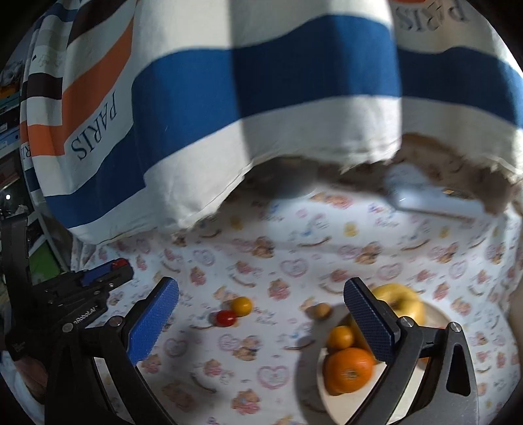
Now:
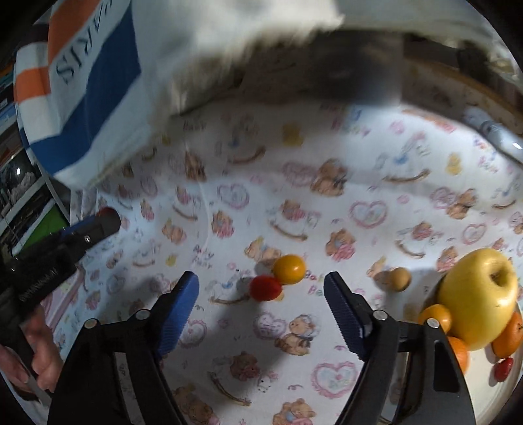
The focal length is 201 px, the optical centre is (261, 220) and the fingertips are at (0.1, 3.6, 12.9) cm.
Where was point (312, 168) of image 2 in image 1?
[250, 241]
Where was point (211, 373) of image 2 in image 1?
[191, 373]
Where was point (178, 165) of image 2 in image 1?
[165, 234]
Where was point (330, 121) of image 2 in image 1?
[258, 214]
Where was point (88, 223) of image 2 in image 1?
[107, 271]
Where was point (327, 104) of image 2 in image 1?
[256, 201]
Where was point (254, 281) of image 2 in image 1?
[218, 314]
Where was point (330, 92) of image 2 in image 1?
[259, 192]
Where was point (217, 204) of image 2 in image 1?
[193, 262]
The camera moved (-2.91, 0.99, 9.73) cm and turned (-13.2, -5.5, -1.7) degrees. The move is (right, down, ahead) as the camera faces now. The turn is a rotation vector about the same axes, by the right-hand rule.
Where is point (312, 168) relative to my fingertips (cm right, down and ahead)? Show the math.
Match in image 1: (250, 241)
Lens distortion: small
Without the rotation = (250, 241) rotated by (13.2, 5.5, 1.7) degrees = (269, 194)
Shift in x = 269 − 312 = -43 px
Pixels from centre = 269 − 261 = 8 px
Depth = (focal length × move right − pixels from centre × move ahead) ÷ shift = (201 × (-2.91) − 8 × 9.73) ÷ (-43) = (-584.91 − 77.84) ÷ (-43) = -662.75 ÷ (-43) = 15.4 cm
Right of the camera ≈ 4.1 cm
Down from the camera ≈ -4.2 cm
From the fingertips = (right, down, depth) − fingertips = (4.1, -4.2, 15.4) − (0.1, 3.6, 12.9) = (4.0, -7.8, 2.5) cm
Between the fingers? no
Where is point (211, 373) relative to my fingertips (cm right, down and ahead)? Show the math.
Match in image 1: (191, 373)
Lens distortion: too large to triangulate
Depth ≈ 12.5 cm
Right of the camera ≈ -4.1 cm
Down from the camera ≈ 12.5 cm
From the fingertips = (right, down, depth) − fingertips = (-4.1, 12.5, 12.5) − (0.1, 3.6, 12.9) = (-4.2, 8.9, -0.4) cm
Between the fingers? no
